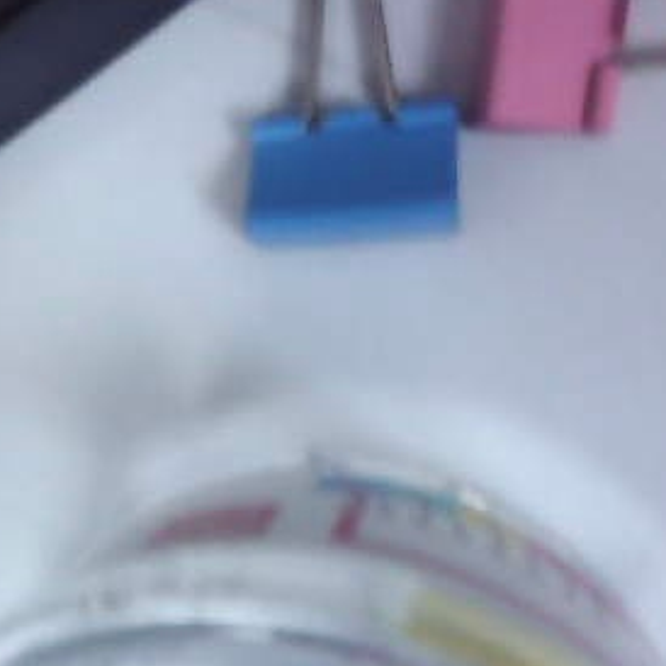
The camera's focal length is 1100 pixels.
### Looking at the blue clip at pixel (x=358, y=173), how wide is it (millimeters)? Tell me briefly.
16 mm

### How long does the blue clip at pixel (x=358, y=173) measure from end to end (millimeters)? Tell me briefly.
Probably 24 mm.

